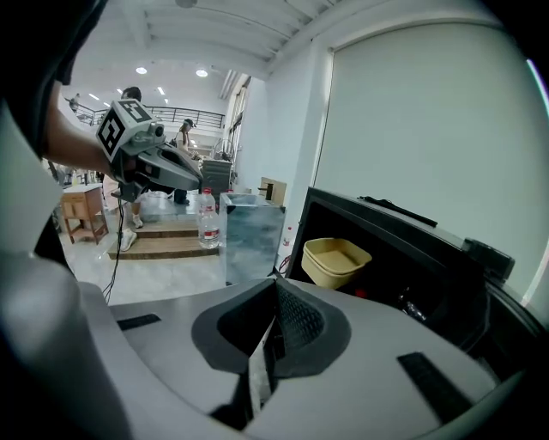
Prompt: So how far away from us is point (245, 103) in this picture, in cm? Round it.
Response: Point (245, 103) sits about 247 centimetres away.

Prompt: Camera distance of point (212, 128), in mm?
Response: Somewhere near 5597 millimetres.

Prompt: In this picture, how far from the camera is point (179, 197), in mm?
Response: Maybe 2333 millimetres.

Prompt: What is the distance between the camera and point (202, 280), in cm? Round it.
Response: Estimated at 118 centimetres.

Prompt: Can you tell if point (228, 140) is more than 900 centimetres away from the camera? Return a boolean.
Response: false

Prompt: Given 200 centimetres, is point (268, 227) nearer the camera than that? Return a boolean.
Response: true

